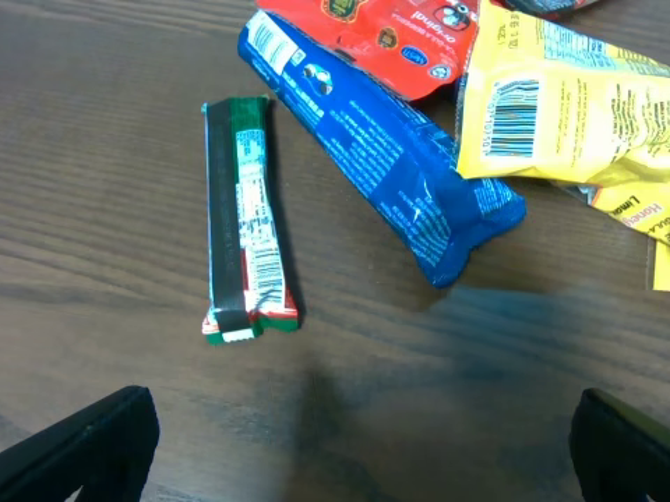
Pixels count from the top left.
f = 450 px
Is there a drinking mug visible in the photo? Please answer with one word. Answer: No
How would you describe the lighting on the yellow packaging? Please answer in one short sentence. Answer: The yellow packaging is brightly lit, with some areas appearing washed out.
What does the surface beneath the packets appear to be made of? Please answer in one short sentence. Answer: The surface appears to be made of dark wood or a wood-effect material.
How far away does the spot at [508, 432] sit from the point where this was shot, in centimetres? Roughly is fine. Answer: 17 cm
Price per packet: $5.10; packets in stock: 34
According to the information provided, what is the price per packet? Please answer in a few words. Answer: $5.10 per packet
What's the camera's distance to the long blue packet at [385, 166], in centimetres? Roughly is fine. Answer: 19 cm
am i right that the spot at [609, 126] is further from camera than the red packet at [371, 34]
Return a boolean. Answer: False
